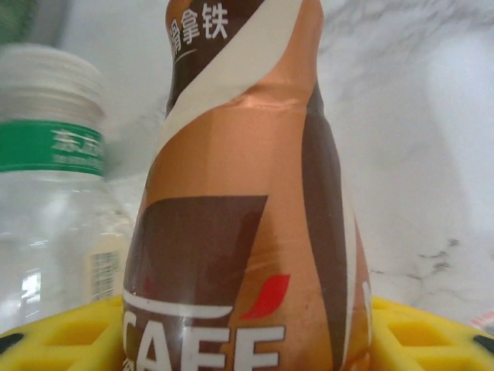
Input: To crop the plastic bottle @ 65,232 out of this picture while leaving the brown Nescafe bottle @ 248,277 in, which edge, right or left, should the crop come from?
Output: left
Input: Which side of the photo is the plastic bottle @ 65,232 on, right or left?
Output: left
